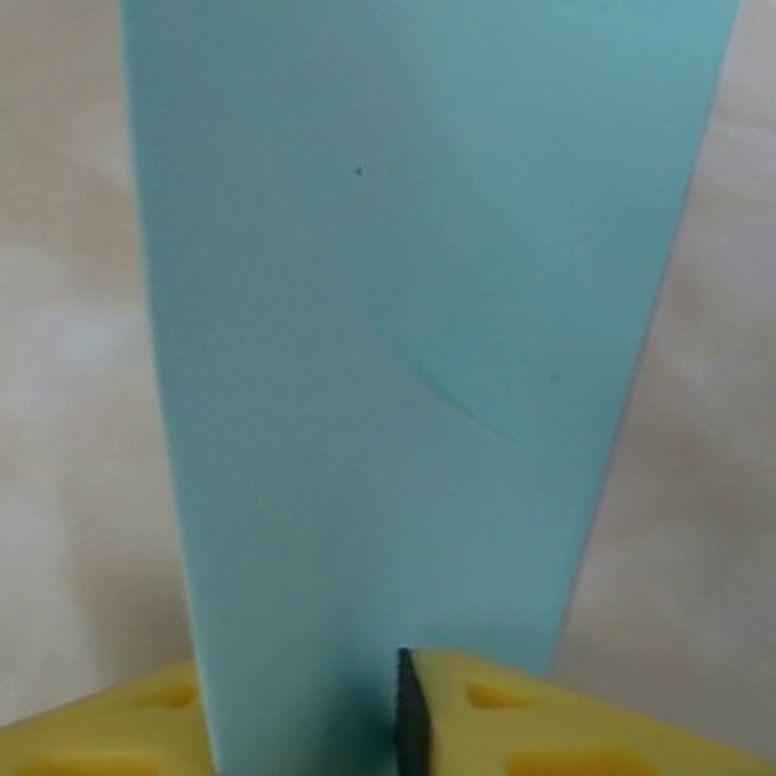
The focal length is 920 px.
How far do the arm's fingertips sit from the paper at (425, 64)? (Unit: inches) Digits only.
3.3
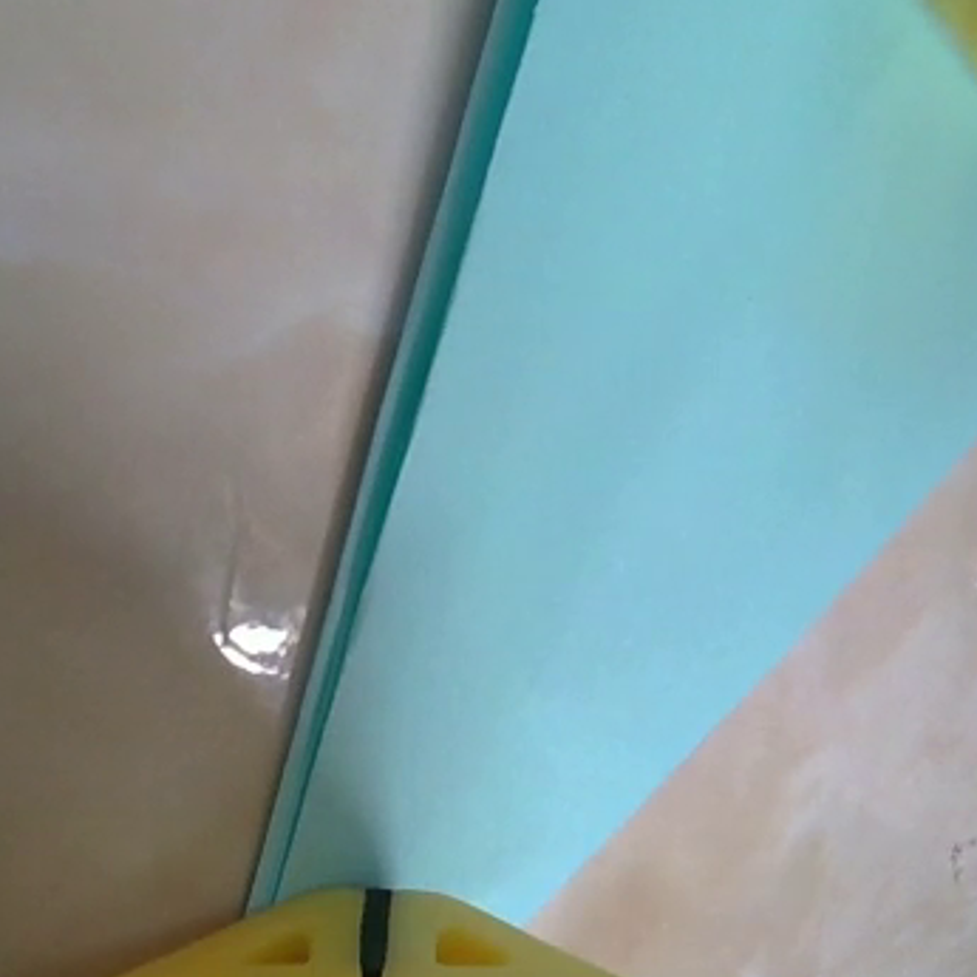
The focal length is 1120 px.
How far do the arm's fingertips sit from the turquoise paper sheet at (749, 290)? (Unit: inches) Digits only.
2.6
